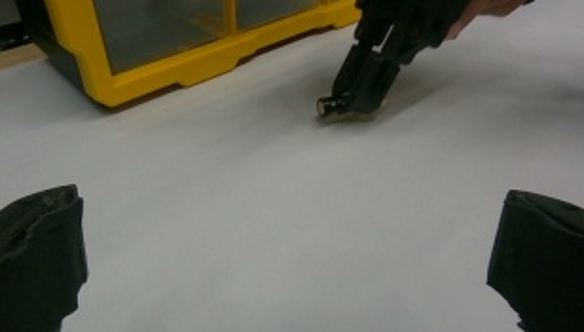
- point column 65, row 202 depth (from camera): 3.1 in
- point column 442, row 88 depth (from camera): 14.3 in
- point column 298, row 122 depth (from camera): 12.3 in
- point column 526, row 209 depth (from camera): 2.8 in
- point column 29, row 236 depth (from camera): 2.7 in
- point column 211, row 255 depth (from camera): 8.3 in
